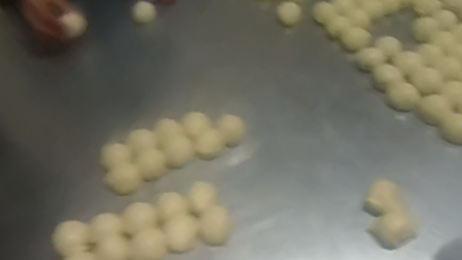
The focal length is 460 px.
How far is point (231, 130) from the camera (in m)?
0.715
